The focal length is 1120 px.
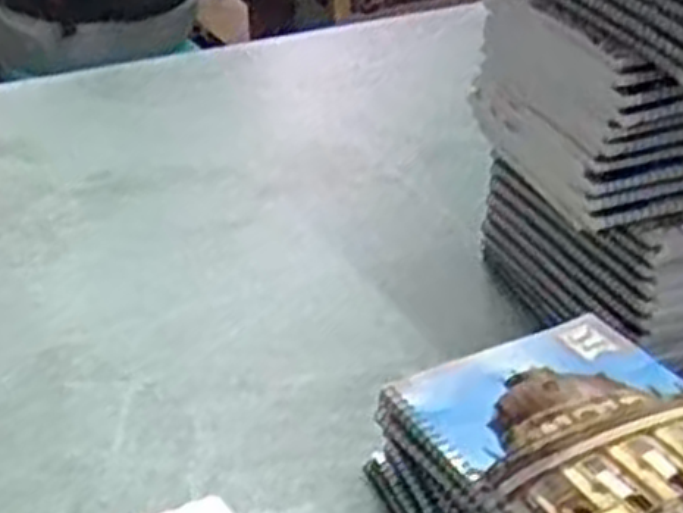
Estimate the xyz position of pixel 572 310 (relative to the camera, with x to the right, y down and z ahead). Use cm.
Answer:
(16.3, 3.9, 79.3)

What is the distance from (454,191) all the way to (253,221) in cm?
17.7

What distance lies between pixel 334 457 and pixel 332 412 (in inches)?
1.86

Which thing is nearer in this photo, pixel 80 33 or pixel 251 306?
pixel 251 306

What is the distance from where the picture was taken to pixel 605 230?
716mm

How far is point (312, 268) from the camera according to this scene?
897 millimetres

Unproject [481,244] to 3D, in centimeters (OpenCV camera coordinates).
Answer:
(11.1, -0.9, 89.3)

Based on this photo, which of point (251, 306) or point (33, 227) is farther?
point (33, 227)

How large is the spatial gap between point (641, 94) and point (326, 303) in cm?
29.3

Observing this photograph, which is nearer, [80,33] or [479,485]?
[479,485]

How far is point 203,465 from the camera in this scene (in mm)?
688

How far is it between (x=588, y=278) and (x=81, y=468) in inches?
14.24

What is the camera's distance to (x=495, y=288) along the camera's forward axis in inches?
33.67

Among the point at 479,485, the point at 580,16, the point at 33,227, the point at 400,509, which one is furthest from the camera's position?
the point at 33,227

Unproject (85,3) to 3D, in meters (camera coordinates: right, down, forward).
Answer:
(-0.428, -0.422, 1.880)

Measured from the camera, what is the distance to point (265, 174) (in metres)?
1.029

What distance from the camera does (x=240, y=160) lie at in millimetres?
1051

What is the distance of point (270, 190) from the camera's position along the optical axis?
1.008 meters

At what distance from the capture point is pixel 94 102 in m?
1.174

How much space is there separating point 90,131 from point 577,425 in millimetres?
673

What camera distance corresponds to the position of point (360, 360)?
0.783 meters

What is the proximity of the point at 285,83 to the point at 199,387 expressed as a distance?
517 mm

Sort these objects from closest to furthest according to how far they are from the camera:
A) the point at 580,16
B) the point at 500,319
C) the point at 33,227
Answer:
the point at 580,16 → the point at 500,319 → the point at 33,227
